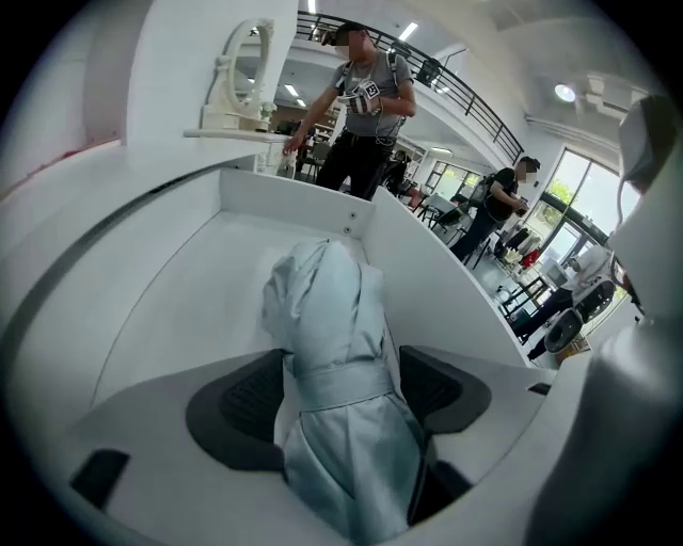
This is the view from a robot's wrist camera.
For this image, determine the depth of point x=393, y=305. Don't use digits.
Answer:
Two hundred millimetres.
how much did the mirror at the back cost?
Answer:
can't tell from the photo
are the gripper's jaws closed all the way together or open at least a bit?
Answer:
open at least a bit
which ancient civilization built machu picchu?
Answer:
the inca built machu picchu in the 15th century.
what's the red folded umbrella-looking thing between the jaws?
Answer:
it's pale blue-grey, not red
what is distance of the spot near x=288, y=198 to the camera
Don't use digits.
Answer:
Two hundred sixty-six millimetres.
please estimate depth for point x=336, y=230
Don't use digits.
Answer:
Three hundred fifteen millimetres.
